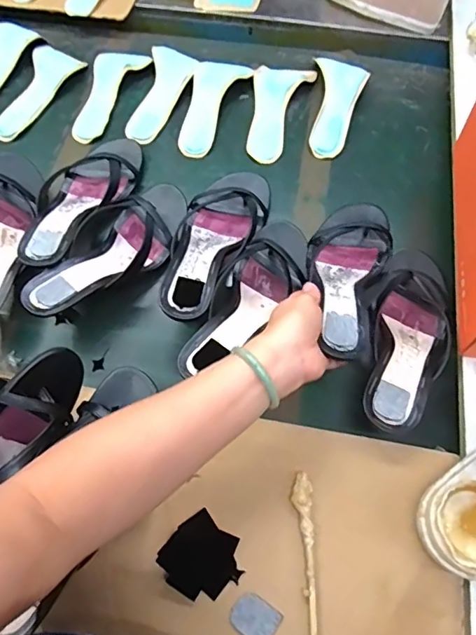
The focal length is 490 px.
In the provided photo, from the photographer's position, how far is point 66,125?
2.346 feet

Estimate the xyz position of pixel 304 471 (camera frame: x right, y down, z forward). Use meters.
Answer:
(0.063, 0.145, 0.464)

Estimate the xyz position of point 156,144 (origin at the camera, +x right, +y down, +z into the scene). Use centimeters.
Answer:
(-11.5, -24.4, 69.4)

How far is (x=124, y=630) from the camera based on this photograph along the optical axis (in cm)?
42.8

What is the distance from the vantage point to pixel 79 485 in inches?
13.45

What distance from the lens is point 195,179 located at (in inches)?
25.89

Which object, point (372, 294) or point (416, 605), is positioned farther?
point (372, 294)

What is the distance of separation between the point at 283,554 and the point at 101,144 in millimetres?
567

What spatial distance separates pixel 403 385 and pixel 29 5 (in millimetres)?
842

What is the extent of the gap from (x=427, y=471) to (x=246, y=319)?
0.232m

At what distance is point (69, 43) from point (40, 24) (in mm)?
67

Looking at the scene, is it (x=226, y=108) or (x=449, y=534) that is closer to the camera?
(x=449, y=534)

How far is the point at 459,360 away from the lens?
50.8 centimetres

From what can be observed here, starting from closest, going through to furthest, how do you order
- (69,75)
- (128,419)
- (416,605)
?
1. (128,419)
2. (416,605)
3. (69,75)

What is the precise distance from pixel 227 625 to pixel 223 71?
2.280ft

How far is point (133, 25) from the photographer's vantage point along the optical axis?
798 mm

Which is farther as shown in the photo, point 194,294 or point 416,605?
point 194,294

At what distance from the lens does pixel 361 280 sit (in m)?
0.552

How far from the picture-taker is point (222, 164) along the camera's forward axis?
0.666 m

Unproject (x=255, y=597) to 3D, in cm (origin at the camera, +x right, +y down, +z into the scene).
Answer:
(1.5, 24.4, 42.9)

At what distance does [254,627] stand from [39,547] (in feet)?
0.703

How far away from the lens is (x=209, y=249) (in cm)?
58.3

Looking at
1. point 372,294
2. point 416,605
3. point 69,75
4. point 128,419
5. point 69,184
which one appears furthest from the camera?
point 69,75
